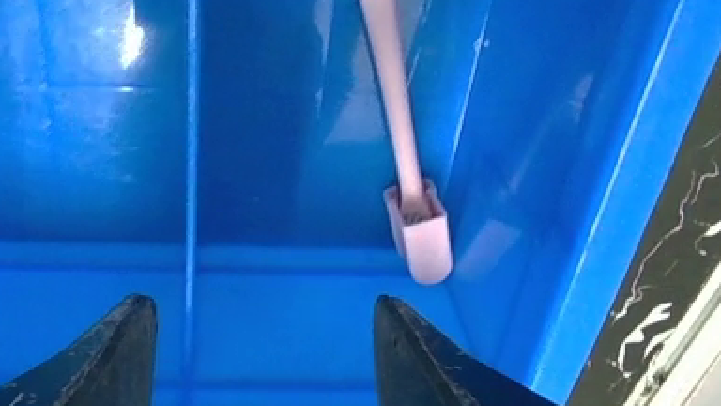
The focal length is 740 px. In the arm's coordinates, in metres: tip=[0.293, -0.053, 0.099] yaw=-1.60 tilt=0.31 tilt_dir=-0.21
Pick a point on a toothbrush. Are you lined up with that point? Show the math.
Toothbrush: at (425, 213)
Going straight down, the gripper lands at: (252, 131)
Offset right in the picture ≈ 0.054 m
Offset up in the picture ≈ -0.027 m
Picture right, in the arm's axes = (cos(yaw), sin(yaw)) = (cos(-1.60), sin(-1.60)) = (-0.029, -1.000)
Picture up, in the arm's axes = (-sin(yaw), cos(yaw)) = (1.000, -0.029)
Move = offset right * picture right + offset up * picture up = 0.054 * (-0.029, -1.000) + (-0.027) * (1.000, -0.029) = (-0.029, -0.053) m
Target = tip + move = (0.293, -0.053) + (-0.029, -0.053) = (0.264, -0.106) m
Length of the move = sqrt((-0.029)^2 + (-0.053)^2) = 0.060 m
Lined up (within 0.02 m)? 0.060 >= 0.02, so no
